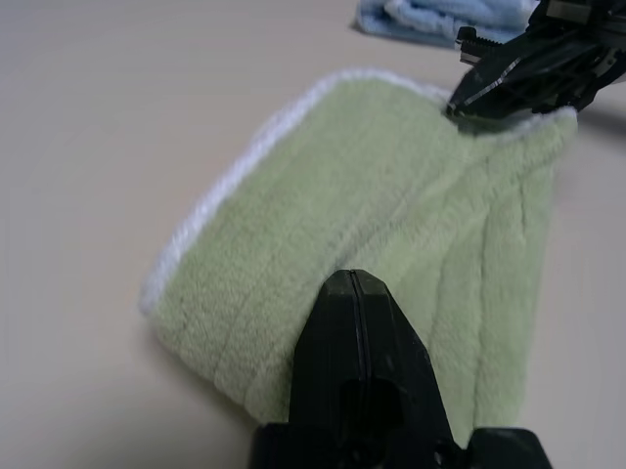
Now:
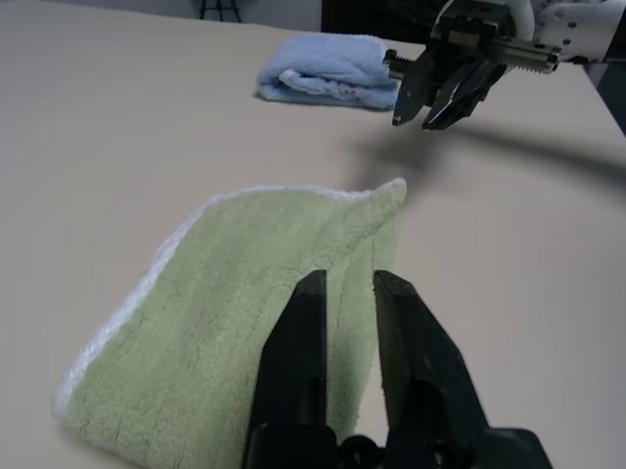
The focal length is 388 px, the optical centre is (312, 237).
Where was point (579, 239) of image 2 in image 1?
out of view
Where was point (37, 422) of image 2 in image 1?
[127, 317]
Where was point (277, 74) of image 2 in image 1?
[383, 2]
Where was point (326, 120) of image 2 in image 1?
[435, 59]
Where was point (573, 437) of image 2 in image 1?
out of view
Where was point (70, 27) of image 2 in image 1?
out of view
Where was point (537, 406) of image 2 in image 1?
out of view
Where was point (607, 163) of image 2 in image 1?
out of view
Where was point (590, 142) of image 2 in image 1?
out of view
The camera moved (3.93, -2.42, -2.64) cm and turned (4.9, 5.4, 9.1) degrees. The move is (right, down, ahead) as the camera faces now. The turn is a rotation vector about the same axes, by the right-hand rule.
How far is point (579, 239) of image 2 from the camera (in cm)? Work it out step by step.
Same point in image 1: out of view, so can't triangulate
Estimated depth ≈ 27.2 cm
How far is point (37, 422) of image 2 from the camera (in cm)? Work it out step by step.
Same point in image 1: (127, 317)
Lens distortion: small
Corrected for the turn = (127, 317) rotated by (-4.9, -5.4, -9.1) degrees = (94, 391)
Shift in x = 94 - 37 = 57 px
Pixels from centre = 94 - 312 = -218 px
Depth = (focal length · move right - pixels from centre · move ahead) / shift = (388 · 3.93 - (-218) · (-2.64)) / 57 = (1524.84 - 575.52) / 57 = 949.32 / 57 = 16.7 cm
